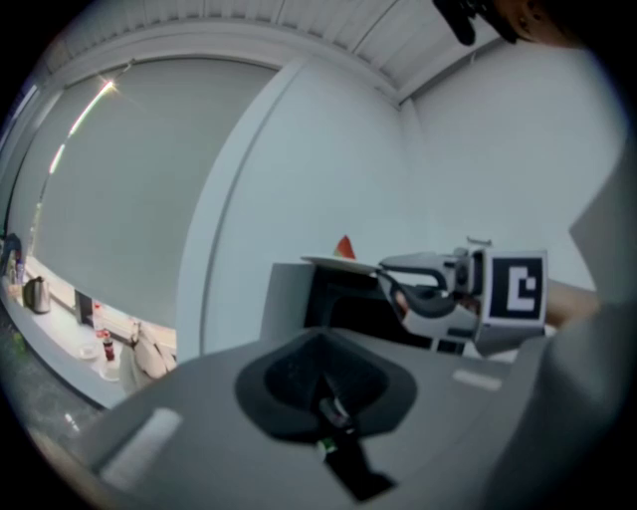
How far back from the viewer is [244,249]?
1.638ft

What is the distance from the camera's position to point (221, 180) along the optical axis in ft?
1.539

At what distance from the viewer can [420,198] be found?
79.7 centimetres

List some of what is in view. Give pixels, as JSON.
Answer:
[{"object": "slice", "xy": [343, 246]}, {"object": "plate", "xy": [334, 264]}]

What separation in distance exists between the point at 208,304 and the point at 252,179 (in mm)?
490

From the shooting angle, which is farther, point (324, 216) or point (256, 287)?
point (324, 216)

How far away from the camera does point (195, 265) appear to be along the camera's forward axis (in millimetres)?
423

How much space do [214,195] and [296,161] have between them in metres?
0.369

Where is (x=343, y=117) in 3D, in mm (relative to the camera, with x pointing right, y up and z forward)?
(148, 872, 740)

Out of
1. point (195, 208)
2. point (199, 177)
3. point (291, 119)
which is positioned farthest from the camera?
point (291, 119)

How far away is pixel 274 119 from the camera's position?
0.567 m

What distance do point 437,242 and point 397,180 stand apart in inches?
18.75

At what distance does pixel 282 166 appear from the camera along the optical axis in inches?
22.54

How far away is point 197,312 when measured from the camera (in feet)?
1.356

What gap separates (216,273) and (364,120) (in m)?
1.265

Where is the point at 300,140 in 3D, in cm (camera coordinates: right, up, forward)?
(-9.7, 54.9, 61.2)

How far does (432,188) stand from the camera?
2.409 ft

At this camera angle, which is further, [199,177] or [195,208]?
[199,177]
